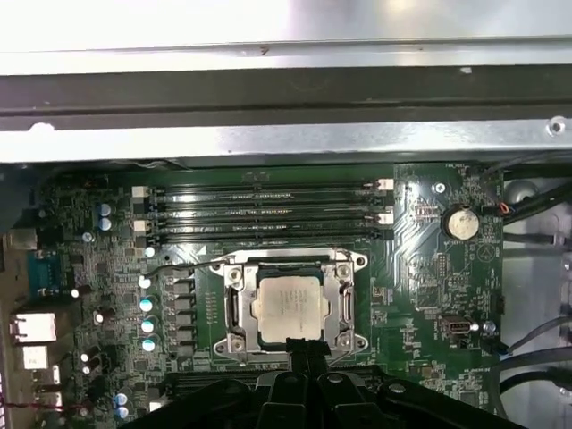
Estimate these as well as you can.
What's the camera depth reading for the square metal-framed socket located at (234, 308)?
[A] 9.1 inches
[B] 4.5 inches
[C] 13.0 inches
[D] 6.4 inches
Answer:
A
Checking: how far is the cpu located at (288, 308) from my camera right now?
[A] 2.6 inches
[B] 9.0 inches
[C] 4.8 inches
[D] 1.4 inches
Answer:
B
Distance from the square metal-framed socket located at (234, 308) to the cpu located at (288, 308)?
[A] 8.7 inches
[B] 4.7 inches
[C] 1.4 inches
[D] 2.6 inches
Answer:
C
